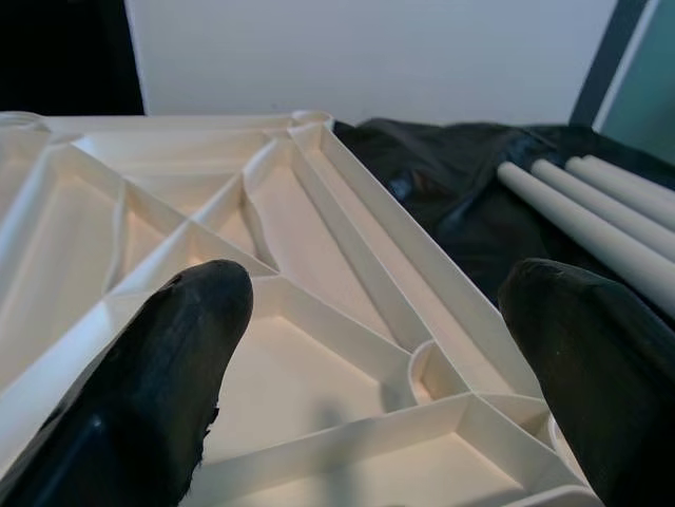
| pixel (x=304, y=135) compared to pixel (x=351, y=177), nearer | pixel (x=351, y=177) |
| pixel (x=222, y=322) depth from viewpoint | 8.5 cm |
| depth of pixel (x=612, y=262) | 35.5 cm |
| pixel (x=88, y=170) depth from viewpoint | 34.1 cm |
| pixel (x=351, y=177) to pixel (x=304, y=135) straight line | 10.5 cm |
